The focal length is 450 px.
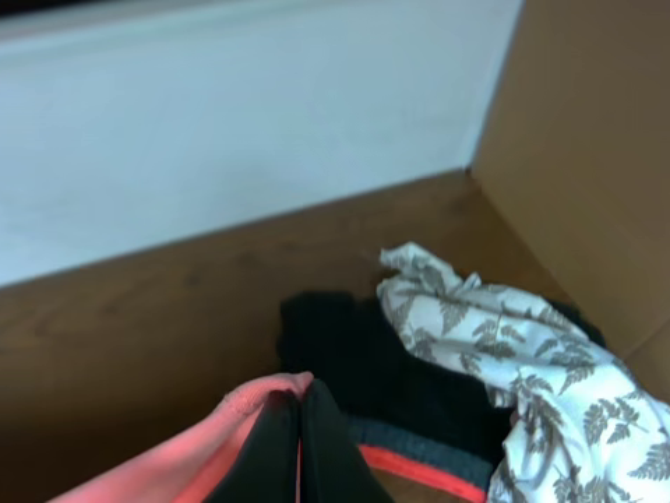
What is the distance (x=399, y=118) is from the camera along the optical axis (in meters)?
0.751

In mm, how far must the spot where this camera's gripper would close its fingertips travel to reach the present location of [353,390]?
534

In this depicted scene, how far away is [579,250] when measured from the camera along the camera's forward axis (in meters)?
0.682

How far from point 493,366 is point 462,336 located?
74mm

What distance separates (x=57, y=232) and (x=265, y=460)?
2.426 feet

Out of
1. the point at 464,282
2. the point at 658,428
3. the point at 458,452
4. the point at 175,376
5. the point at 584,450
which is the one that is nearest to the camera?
the point at 584,450

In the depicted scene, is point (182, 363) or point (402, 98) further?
point (402, 98)

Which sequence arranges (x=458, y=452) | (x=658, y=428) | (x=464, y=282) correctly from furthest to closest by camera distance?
1. (x=464, y=282)
2. (x=458, y=452)
3. (x=658, y=428)

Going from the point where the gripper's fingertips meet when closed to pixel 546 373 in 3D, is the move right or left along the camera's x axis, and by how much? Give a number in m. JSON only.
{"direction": "right", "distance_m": 0.217}

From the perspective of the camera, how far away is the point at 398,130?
77.1 centimetres

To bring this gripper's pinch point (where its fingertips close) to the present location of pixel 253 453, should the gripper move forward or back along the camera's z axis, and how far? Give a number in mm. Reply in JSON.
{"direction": "back", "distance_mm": 31}

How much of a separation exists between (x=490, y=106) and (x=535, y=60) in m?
0.128

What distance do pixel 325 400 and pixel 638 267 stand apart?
25.23 inches

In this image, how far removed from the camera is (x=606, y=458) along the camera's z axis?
0.465 m

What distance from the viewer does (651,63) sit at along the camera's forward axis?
1.697ft

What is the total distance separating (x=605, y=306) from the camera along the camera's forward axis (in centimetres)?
66.4

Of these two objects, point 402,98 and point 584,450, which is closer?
point 584,450

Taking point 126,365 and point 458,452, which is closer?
point 458,452

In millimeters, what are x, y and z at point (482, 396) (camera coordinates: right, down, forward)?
(190, 188, 607)

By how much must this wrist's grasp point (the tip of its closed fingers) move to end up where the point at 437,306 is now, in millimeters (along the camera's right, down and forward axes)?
(132, 33, 472)

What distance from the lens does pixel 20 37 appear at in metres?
0.474

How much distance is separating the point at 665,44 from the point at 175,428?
71.8 centimetres

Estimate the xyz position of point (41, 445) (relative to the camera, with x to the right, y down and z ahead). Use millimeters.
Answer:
(-383, 253, 559)

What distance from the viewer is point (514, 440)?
0.503 m

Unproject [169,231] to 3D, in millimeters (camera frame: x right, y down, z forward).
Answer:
(-283, -34, 753)

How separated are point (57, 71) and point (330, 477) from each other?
60.3cm

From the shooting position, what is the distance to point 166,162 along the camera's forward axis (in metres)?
0.649
